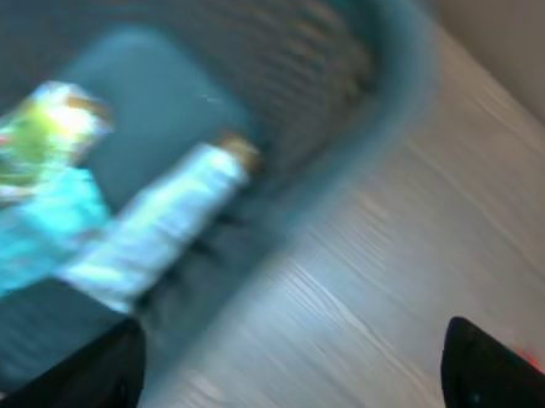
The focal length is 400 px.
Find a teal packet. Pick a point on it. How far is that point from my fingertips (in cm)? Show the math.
Where the fingertips would meet: at (284, 340), depth ≈ 9.5 cm
Teal packet: at (8, 250), depth ≈ 36.6 cm
Forward = object depth - fingertip depth = 36.6 - 9.5 = 27.1 cm
Right of the fingertips ≈ -25.8 cm
Down from the fingertips ≈ 1.4 cm
Total distance = √(forward² + right² + down²) = √(27.1² + (-25.8)² + 1.4²) = 37.4 cm
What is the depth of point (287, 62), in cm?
31.9
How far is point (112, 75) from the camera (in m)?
0.433
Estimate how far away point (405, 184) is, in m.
0.512
